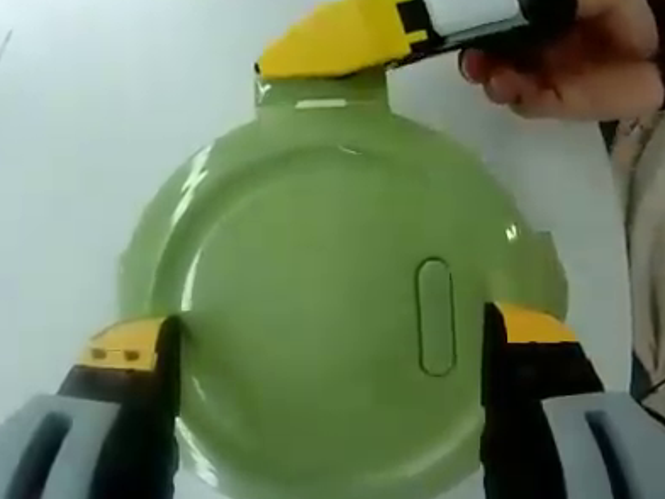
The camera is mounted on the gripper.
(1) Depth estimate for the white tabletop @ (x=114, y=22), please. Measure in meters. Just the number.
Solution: 0.219
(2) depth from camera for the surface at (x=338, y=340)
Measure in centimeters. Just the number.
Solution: 12.1
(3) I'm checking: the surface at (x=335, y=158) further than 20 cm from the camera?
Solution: nope
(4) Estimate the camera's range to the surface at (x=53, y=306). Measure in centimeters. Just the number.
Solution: 19.2
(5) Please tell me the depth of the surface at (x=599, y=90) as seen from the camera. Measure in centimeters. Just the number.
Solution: 12.4
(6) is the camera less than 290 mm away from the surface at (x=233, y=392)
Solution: yep
